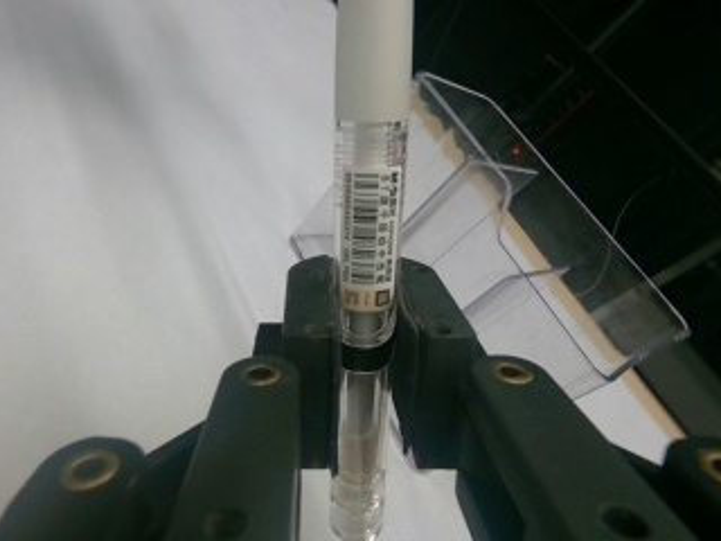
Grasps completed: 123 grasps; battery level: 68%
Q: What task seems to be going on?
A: The gripper is holding a pen-like item near a clear plastic holder, perhaps to place it there.
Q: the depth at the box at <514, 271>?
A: Its depth is about 0.170 meters.
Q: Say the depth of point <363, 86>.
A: Close to 0.072 meters.
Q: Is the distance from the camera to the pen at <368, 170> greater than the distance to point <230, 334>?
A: nope
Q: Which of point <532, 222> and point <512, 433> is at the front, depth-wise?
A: Point <512, 433> is the nearer one.
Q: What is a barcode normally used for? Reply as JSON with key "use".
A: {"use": "identifying a product when scanned"}
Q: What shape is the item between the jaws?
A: A long, thin cylinder
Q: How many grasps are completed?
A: 123 grasps have been completed.
